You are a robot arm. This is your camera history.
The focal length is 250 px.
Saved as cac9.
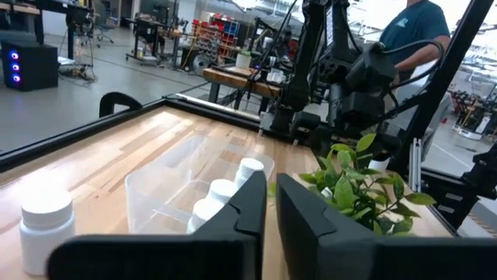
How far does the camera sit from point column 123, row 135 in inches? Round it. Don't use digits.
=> Twenty-one inches
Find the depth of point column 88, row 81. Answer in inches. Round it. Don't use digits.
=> One hundred forty-one inches
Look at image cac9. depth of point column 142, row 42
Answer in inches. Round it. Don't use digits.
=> One hundred eighty-one inches
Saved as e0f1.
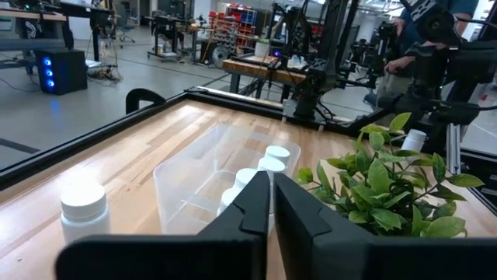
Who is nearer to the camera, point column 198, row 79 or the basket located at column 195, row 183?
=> The basket located at column 195, row 183
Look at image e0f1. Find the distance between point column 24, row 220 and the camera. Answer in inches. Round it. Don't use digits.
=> Eleven inches
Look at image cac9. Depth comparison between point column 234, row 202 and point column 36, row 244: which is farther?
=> Point column 36, row 244
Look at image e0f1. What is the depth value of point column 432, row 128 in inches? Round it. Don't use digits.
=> Twenty-seven inches
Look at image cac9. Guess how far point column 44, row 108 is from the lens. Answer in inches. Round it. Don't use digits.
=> One hundred inches
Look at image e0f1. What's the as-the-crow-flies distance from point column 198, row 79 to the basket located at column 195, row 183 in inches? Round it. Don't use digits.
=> One hundred fifty-six inches
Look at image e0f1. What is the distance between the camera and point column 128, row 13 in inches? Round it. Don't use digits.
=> One hundred eighty inches
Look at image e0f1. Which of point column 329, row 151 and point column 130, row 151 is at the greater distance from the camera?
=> Point column 329, row 151
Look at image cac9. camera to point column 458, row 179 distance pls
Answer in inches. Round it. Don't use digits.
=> Thirty inches
